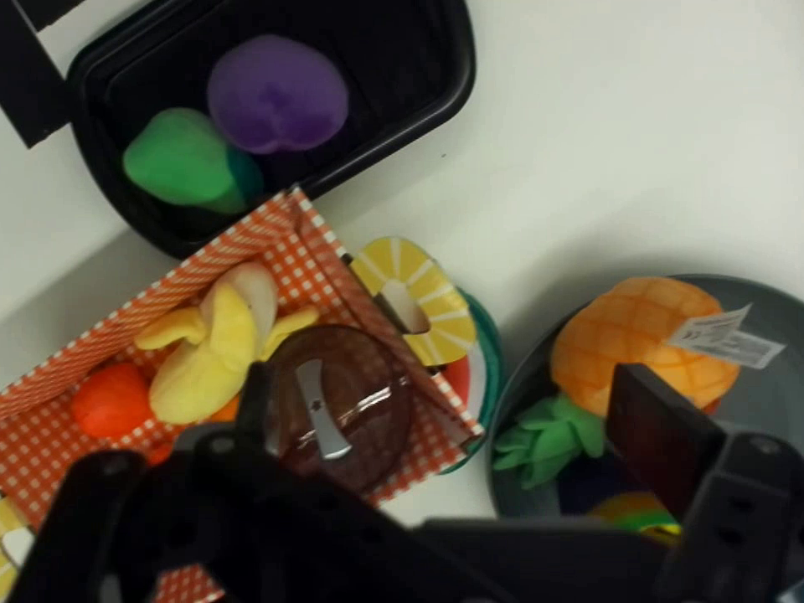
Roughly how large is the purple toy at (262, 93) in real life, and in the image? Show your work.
True size ≈ 8.2 cm
Edge pixels: (207, 99), (346, 86)
Size in the image = sqrt((346 - 207)^2 + (99 - 86)^2) = 140 px
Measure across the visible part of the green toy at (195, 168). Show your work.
True size ≈ 5.2 cm
Edge pixels: (166, 202), (221, 138)
Size in the image = sqrt((221 - 166)^2 + (202 - 138)^2) = 84 px
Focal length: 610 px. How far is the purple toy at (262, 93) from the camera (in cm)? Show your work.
Depth = focal length * true size / size in the image = 610 * 8.2 / 140 = 35.7 cm
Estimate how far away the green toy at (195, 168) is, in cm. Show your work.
Depth = focal length * true size / size in the image = 610 * 5.2 / 84 = 37.8 cm
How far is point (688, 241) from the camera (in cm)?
40.7
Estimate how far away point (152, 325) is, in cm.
39.5
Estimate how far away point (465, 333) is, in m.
0.319
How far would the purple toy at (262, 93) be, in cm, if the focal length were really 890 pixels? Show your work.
Depth = focal length * true size / size in the image = 890 * 8.2 / 140 = 52.1 cm
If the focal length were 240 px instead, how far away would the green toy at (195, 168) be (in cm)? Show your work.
Depth = focal length * true size / size in the image = 240 * 5.2 / 84 = 14.9 cm
